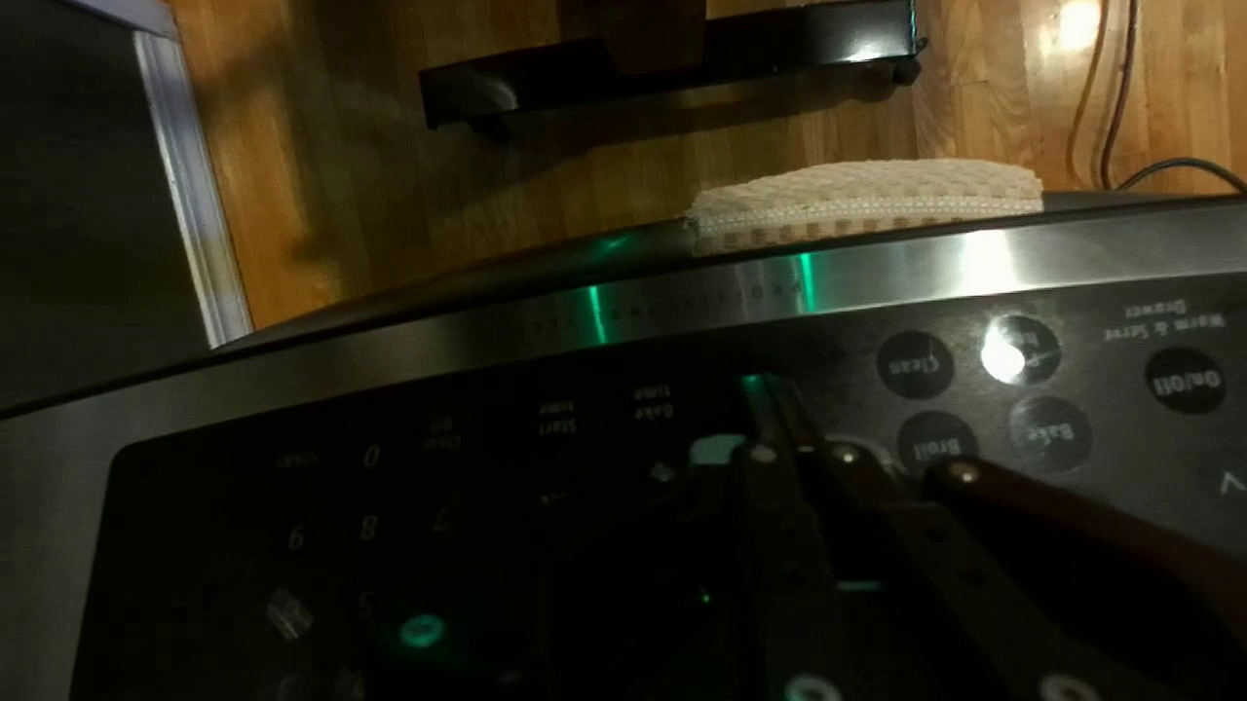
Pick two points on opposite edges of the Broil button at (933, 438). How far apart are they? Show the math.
Actual size ~ 1.8 cm
Endpoints: (898, 453), (968, 425)
Size in pixels = sqrt((968 - 898)**2 + (453 - 425)**2) = 75 px
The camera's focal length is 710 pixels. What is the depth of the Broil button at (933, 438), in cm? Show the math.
Distance from the camera = focal length * actual size / size in pixels = 710 * 1.8 / 75 = 17.0 cm
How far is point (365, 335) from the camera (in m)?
0.207
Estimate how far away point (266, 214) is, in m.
1.104
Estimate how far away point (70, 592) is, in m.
0.190
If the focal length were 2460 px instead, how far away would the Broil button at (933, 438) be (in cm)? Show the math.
Distance from the camera = focal length * actual size / size in pixels = 2460 * 1.8 / 75 = 59.0 cm
